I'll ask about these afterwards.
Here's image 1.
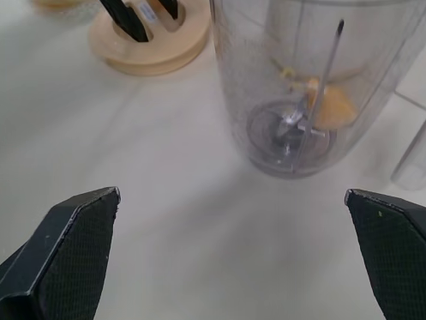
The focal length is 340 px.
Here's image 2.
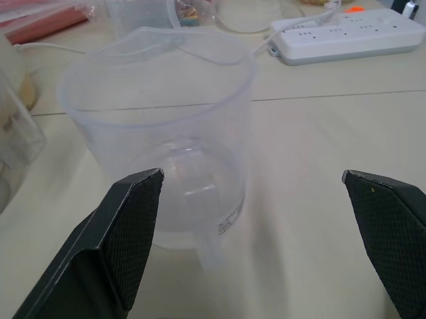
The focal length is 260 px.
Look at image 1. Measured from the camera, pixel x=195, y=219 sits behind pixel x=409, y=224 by 18.1 cm.
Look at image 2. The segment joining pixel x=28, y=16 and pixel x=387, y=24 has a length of 54.0 cm.
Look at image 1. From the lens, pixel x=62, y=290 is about 6.1 cm away.
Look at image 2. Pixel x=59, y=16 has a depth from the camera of 44.1 cm.
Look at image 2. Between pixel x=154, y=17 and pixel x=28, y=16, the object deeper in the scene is pixel x=28, y=16.
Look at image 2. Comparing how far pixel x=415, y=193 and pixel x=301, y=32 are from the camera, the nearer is pixel x=415, y=193.
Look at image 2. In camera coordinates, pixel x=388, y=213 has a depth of 7.3 cm.
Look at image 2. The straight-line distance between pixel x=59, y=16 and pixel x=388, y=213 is 54.6 cm.
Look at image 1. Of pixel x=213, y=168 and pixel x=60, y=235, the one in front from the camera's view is pixel x=60, y=235.
